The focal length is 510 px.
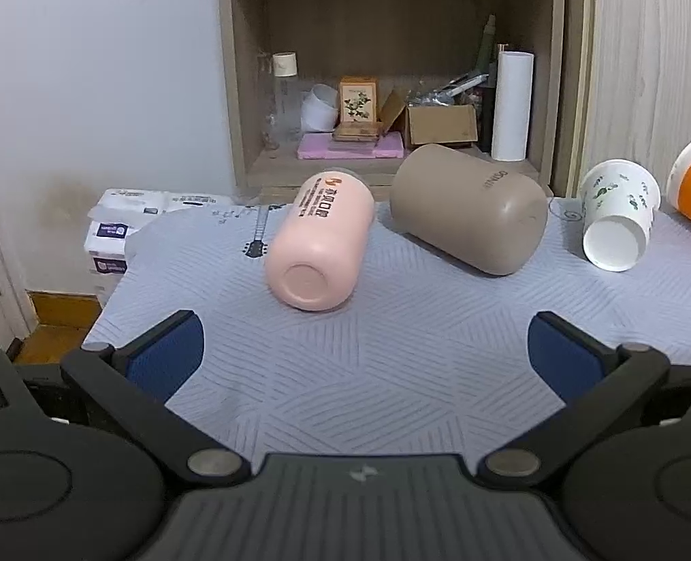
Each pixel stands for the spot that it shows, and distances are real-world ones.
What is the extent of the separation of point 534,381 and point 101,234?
2.792 ft

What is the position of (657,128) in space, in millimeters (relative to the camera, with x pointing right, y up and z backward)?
(457, 205, -619)

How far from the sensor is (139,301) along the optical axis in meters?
0.344

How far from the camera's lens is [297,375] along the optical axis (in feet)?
0.933

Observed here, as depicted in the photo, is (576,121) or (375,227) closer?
(375,227)

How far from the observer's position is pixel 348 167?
30.85 inches

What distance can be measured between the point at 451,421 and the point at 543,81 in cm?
61.0

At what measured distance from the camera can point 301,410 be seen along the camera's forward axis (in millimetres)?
262

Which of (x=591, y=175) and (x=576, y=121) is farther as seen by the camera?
(x=576, y=121)

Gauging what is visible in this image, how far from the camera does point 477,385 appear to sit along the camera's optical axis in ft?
0.901

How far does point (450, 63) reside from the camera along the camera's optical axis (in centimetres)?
89.9

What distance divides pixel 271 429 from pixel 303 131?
2.361 feet

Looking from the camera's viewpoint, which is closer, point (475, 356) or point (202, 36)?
point (475, 356)

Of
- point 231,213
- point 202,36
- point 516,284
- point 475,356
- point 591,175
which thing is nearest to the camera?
point 475,356

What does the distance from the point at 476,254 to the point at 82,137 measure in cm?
110.3

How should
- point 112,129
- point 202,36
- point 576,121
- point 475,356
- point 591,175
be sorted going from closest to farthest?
point 475,356 < point 591,175 < point 576,121 < point 202,36 < point 112,129

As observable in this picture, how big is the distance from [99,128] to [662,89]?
46.06 inches

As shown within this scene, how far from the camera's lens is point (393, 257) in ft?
1.279

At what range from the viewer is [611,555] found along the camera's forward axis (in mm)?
45

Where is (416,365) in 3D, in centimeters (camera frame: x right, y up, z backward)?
(4.1, -5.0, -29.0)

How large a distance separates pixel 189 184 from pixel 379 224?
84.7cm

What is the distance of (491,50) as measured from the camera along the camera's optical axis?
861 millimetres

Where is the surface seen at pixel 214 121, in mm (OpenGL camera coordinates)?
(-296, 347, -1070)
